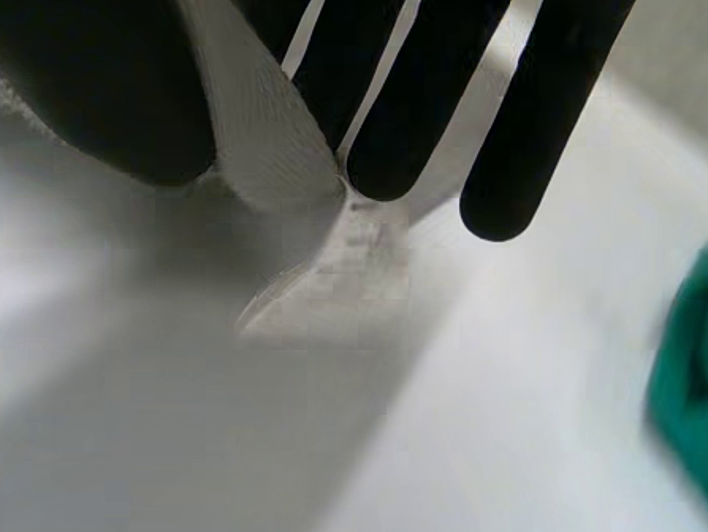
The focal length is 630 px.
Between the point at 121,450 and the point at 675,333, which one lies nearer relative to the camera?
the point at 121,450

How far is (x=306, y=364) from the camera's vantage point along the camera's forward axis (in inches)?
7.15

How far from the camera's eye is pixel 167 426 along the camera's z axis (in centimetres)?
15.4

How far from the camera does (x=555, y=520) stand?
19.7cm

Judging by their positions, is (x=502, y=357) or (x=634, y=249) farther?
(x=634, y=249)

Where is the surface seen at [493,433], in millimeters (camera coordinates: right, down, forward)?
(43, 52, 203)

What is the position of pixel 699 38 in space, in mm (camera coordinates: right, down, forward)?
(295, -196, 544)

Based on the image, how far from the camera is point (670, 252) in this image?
33.6 centimetres

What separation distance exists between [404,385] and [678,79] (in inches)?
19.91

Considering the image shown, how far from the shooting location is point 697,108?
22.58 inches

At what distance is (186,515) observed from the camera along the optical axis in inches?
5.72

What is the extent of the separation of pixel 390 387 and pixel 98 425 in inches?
3.32

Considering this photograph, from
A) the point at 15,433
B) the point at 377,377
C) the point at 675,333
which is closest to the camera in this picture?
the point at 15,433

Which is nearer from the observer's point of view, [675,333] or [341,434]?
[341,434]

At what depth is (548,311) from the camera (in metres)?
0.251

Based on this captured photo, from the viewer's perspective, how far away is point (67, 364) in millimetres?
150

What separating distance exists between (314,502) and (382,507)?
0.020 m

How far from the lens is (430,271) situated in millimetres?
228

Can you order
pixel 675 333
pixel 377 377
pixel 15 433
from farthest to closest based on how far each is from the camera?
pixel 675 333, pixel 377 377, pixel 15 433

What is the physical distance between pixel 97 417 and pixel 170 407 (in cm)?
1.8

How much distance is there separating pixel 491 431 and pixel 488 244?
8.1 centimetres

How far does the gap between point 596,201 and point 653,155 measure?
0.404ft

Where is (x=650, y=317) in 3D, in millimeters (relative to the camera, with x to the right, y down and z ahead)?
(128, 22, 285)
